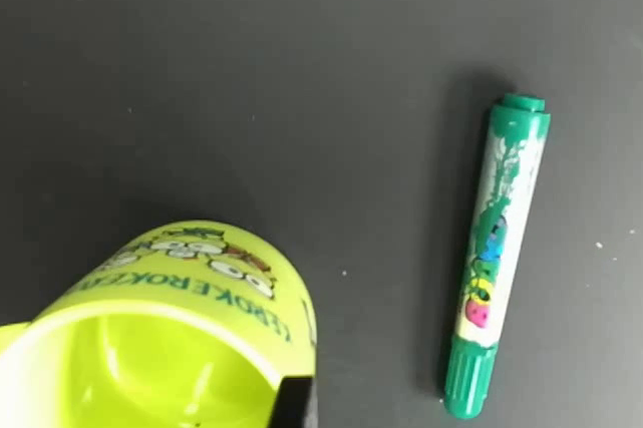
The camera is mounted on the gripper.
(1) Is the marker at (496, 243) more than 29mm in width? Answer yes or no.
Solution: no
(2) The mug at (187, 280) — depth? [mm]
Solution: 196mm
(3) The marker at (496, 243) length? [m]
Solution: 0.119m
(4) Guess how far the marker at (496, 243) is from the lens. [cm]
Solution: 25.3cm
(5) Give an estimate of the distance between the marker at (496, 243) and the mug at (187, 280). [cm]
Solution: 10.9cm
